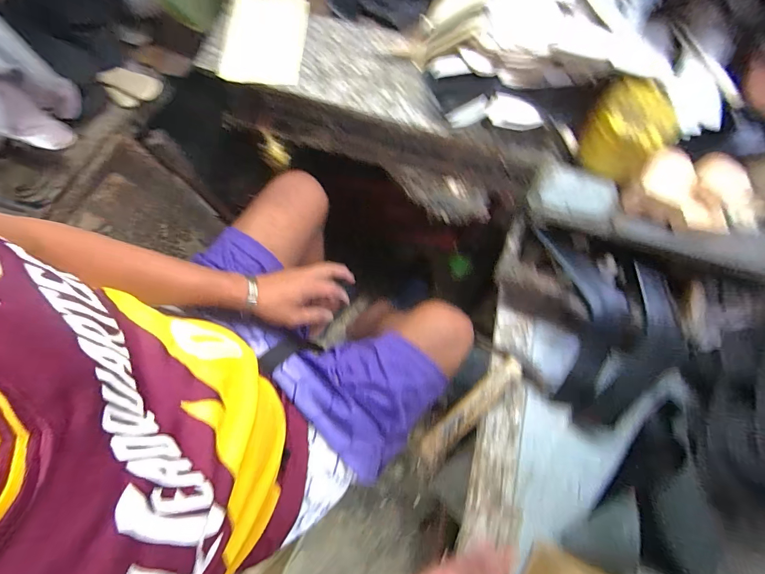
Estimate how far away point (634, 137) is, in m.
0.438
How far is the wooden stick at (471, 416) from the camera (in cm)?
55.4
